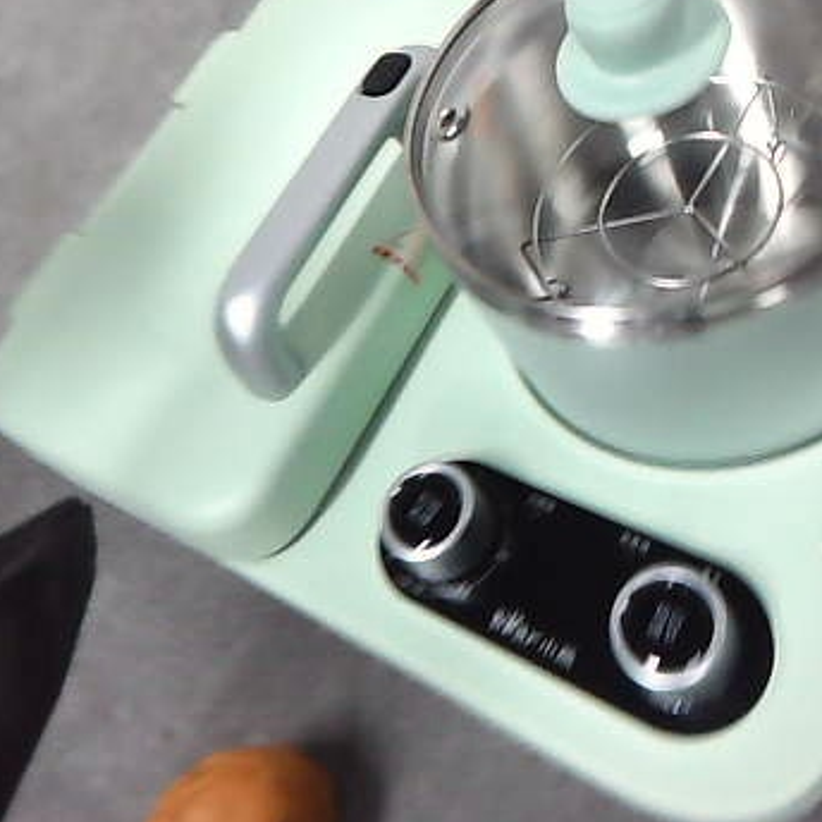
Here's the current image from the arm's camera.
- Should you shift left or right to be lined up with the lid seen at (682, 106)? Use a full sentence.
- From the hand's current position, the lid seen at (682, 106) is to the right.
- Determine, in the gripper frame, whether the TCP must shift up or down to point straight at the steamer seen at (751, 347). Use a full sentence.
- For pointing at the steamer seen at (751, 347), the required vertical shift in the gripper's own frame is down.
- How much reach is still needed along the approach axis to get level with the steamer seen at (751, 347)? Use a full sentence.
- Along the tool axis, the steamer seen at (751, 347) sits beyond the tool tip by 6.0 inches.
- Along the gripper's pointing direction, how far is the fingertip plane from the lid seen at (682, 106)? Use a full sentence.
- Measured along the approach axis, the fingertips are short of the lid seen at (682, 106) by 7.8 inches.
